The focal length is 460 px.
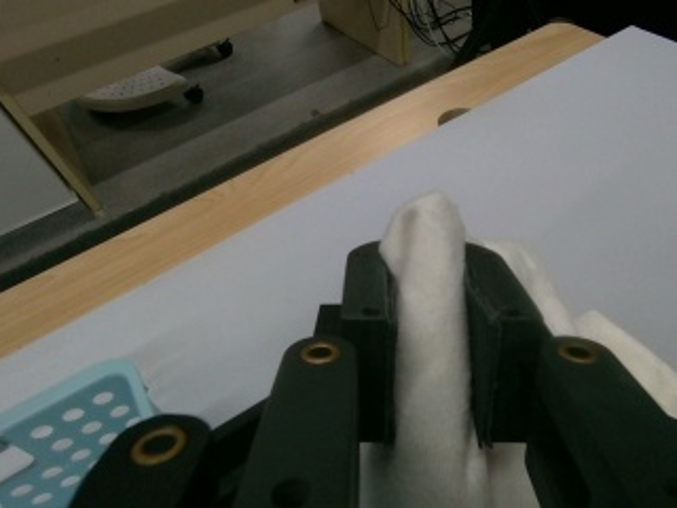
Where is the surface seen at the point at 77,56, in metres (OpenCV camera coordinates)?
(-0.642, -0.488, 1.177)

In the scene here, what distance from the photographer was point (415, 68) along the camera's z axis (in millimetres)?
1663

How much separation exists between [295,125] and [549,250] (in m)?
1.32

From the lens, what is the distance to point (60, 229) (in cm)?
137.8

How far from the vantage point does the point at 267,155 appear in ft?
4.83

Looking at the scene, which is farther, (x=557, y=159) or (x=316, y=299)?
(x=557, y=159)

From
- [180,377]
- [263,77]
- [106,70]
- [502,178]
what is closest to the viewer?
[180,377]

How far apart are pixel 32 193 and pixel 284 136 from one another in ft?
2.37

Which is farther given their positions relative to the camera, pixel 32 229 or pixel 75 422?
pixel 32 229

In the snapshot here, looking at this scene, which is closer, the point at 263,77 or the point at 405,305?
the point at 405,305

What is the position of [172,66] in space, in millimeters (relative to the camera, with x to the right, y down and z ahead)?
(-675, -767, 1928)

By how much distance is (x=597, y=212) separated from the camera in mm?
349

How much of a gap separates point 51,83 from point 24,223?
0.41 m

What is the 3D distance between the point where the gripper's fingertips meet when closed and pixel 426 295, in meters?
0.02

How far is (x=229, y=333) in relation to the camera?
338 millimetres

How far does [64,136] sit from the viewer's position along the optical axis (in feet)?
5.12

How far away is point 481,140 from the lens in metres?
0.43

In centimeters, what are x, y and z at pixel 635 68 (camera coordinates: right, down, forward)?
(31.6, -19.7, 46.1)

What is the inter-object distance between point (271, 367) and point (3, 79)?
120.0cm

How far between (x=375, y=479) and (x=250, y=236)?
1.076 ft

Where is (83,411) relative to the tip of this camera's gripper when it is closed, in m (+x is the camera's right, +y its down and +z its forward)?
(-0.147, 0.073, 0.130)

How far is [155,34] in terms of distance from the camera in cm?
124.0

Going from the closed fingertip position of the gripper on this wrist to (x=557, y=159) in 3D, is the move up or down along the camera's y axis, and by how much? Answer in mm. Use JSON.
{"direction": "up", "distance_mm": 91}

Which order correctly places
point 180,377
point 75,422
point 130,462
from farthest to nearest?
point 180,377
point 75,422
point 130,462

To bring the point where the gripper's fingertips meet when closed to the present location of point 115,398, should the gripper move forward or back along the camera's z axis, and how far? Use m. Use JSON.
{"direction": "forward", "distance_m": 0.133}

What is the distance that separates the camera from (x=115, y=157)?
1.59 meters

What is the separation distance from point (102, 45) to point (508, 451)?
1.39 metres
